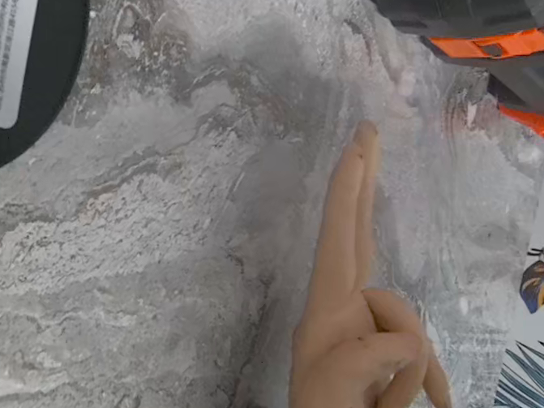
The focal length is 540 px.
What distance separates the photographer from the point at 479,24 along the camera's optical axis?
0.985 ft

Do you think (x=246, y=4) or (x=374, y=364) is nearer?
(x=246, y=4)

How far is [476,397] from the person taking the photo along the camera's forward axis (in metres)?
0.682

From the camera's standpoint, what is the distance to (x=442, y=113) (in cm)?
43.6

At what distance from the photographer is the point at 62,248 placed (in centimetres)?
16.9

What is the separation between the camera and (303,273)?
310 millimetres

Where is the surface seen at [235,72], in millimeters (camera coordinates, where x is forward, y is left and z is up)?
(231, 17, 50)

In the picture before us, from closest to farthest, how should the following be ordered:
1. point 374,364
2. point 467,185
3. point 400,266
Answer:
point 374,364 < point 400,266 < point 467,185

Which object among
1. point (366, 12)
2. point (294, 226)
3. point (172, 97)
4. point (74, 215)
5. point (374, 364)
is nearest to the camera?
point (74, 215)

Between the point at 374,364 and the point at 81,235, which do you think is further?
the point at 374,364

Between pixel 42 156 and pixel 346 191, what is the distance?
0.513 feet

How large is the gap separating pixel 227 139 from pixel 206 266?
51 mm

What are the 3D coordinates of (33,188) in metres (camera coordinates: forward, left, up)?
(0.156, 0.073, 0.005)

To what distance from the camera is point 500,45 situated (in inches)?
13.25

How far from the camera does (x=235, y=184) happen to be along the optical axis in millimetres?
245

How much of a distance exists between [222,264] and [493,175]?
1.265 feet

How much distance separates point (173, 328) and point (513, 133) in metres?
0.461

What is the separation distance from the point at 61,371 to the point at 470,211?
16.71 inches

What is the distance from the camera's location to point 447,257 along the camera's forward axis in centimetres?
51.1

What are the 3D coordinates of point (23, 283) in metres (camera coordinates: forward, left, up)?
(0.158, 0.078, -0.024)

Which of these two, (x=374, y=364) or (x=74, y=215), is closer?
(x=74, y=215)

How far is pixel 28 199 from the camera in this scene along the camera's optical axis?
15.5 cm

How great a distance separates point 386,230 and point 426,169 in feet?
0.206
